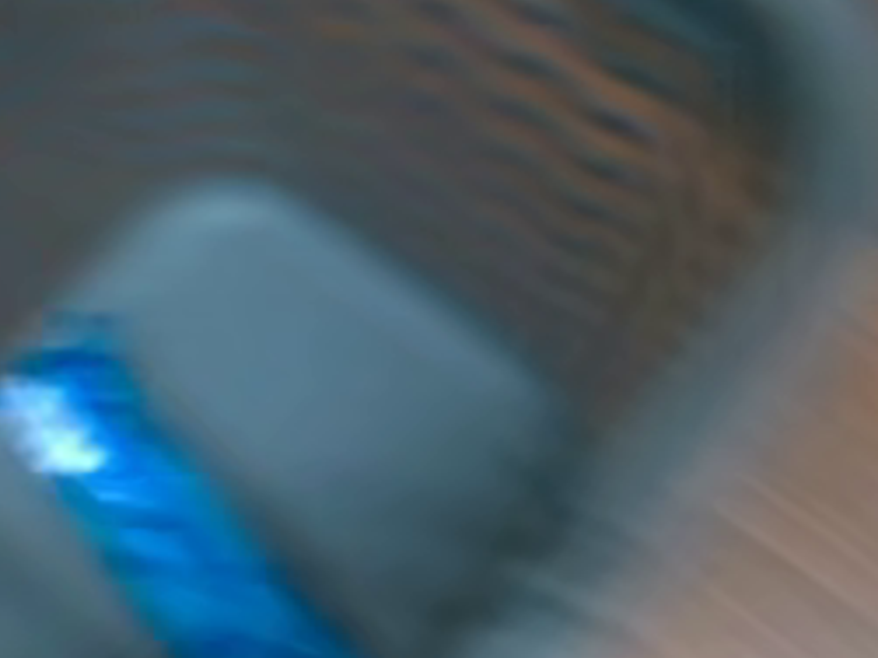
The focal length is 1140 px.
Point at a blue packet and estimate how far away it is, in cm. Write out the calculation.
Position in the image: (253, 645)
Edge pixels: (121, 582), (227, 502)
Size in the image = sqrt((227 - 121)^2 + (582 - 502)^2) = 133 px
True size ≈ 5.3 cm
Distance from the camera = focal length * true size / size in the image = 1140 * 5.3 / 133 = 45.4 cm
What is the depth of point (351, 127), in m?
0.471
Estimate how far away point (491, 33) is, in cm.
34.9
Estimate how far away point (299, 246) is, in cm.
52.7
